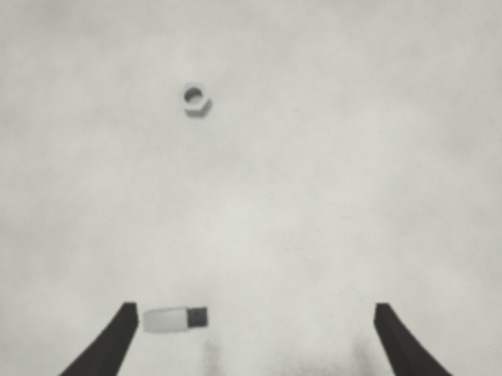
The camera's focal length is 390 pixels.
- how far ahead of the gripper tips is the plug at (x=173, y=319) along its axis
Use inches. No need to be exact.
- The plug at (x=173, y=319) is 3 in ahead.
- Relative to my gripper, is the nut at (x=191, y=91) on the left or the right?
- Left for the nut at (x=191, y=91).
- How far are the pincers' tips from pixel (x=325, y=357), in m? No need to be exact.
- approx 0.12 m
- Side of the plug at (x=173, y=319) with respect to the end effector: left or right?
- I'm going with left.
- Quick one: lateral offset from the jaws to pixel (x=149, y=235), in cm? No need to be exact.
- About 7 cm left.
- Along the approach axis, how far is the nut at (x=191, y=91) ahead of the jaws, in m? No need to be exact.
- Approx. 0.17 m.
